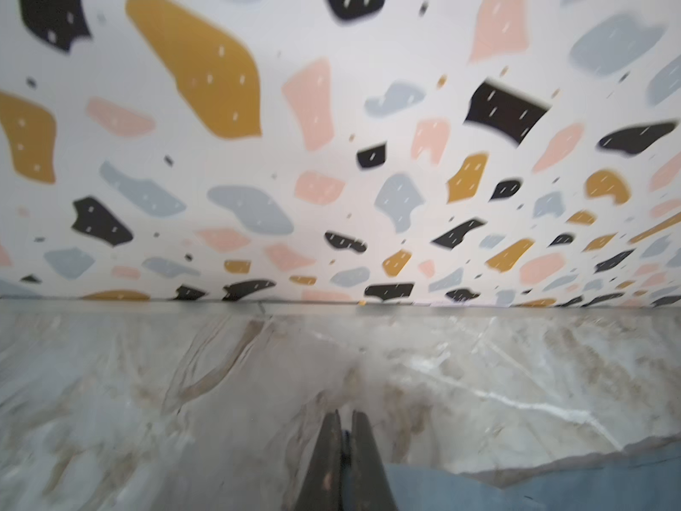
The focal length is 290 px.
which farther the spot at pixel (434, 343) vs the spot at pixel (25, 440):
the spot at pixel (434, 343)
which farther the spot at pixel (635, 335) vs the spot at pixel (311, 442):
the spot at pixel (635, 335)
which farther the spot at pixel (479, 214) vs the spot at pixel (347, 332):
the spot at pixel (347, 332)
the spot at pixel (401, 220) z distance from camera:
22.9 cm
